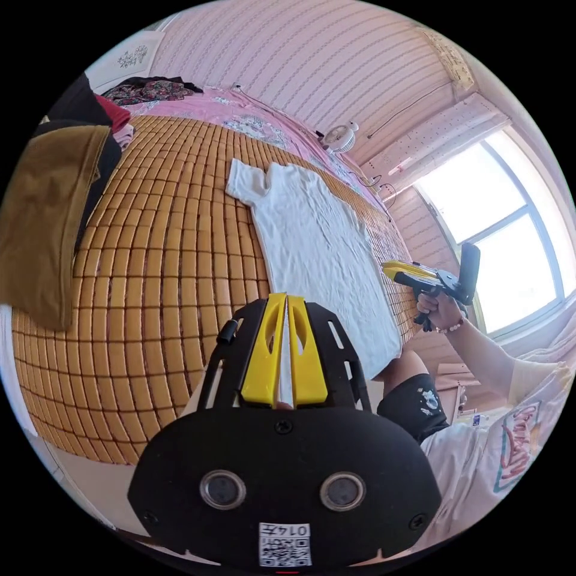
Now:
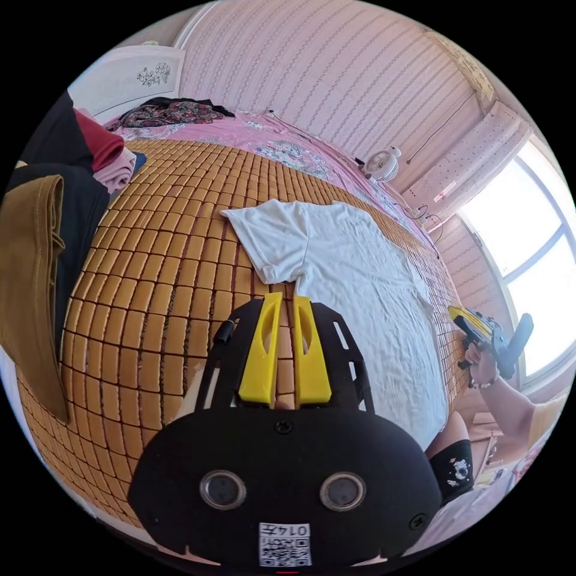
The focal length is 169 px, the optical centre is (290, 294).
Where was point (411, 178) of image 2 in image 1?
[371, 152]
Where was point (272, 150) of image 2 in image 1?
[236, 123]
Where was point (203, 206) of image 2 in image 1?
[186, 164]
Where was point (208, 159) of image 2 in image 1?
[184, 131]
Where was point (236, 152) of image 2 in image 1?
[206, 125]
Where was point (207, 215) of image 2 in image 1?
[189, 170]
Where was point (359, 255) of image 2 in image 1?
[306, 204]
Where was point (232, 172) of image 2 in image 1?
[205, 141]
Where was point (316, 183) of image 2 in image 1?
[274, 151]
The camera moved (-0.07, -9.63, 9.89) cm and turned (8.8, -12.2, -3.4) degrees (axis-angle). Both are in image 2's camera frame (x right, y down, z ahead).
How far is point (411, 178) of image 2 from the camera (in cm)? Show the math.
In image 1: (371, 152)
Lens distortion: too large to triangulate
Depth by eye ~ 142.7 cm
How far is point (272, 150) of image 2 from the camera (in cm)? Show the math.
In image 1: (236, 123)
Lens distortion: too large to triangulate
Depth by eye ~ 49.7 cm
